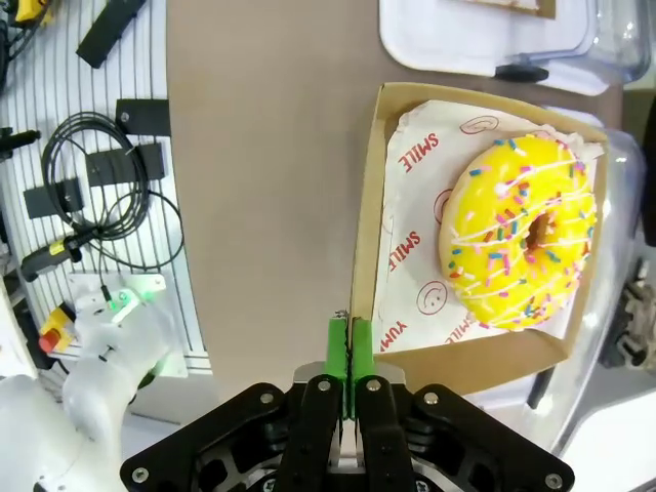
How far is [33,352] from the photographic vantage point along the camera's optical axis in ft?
2.488

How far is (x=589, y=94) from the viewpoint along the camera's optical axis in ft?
1.152

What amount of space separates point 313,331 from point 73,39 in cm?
64.0

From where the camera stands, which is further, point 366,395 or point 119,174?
point 119,174

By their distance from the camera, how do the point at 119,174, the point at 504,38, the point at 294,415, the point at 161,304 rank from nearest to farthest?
the point at 294,415
the point at 504,38
the point at 119,174
the point at 161,304

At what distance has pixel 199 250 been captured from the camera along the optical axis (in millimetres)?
455

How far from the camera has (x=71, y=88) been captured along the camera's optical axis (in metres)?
0.496

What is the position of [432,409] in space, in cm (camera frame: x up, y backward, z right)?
(-4.3, -9.6, 2.9)

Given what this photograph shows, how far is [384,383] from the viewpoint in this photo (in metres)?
0.110

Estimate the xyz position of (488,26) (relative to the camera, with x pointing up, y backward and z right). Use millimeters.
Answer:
(256, -336, 178)

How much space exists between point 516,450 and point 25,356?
0.947 m

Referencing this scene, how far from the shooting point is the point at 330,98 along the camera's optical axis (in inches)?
15.21

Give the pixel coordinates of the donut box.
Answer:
[366, 205]

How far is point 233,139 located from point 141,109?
0.230 m

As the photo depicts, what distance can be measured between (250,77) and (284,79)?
0.126ft

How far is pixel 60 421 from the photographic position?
1.114ft

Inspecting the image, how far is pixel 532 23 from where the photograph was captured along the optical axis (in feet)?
1.082

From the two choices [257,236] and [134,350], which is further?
[134,350]
